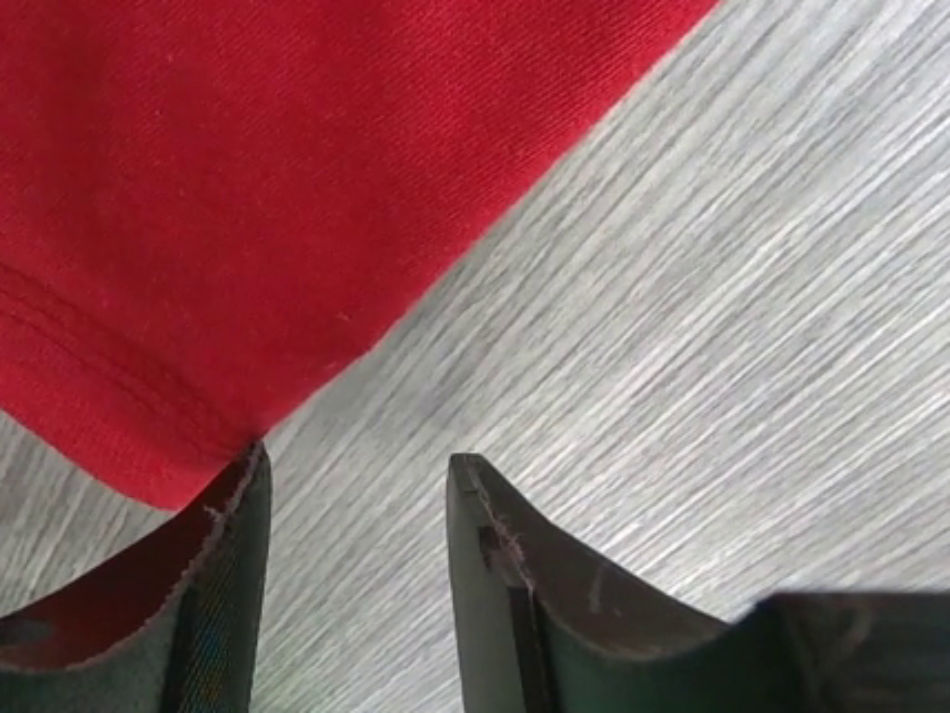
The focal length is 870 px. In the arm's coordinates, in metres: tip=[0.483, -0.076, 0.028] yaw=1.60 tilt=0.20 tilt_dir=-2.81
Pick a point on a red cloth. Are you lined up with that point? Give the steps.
Red cloth: at (123, 107)
Where the gripper would land: (368, 417)
Error right in the picture: about -0.032 m
Error up in the picture: about 0.061 m
Picture right, in the arm's axes = (cos(yaw), sin(yaw)) = (cos(1.60), sin(1.60)) = (-0.029, 1.000)
Picture up, in the arm's axes = (-sin(yaw), cos(yaw)) = (-1.000, -0.029)
Move = error right * picture right + error up * picture up = -0.032 * (-0.029, 1.000) + 0.061 * (-1.000, -0.029) = (-0.060, -0.034) m
New position = tip + move = (0.483, -0.076) + (-0.060, -0.034) = (0.423, -0.110) m
Distance to move = sqrt((-0.060)^2 + (-0.034)^2) = 0.069 m
Lined up (within 0.02 m)? 0.069 >= 0.02, so no
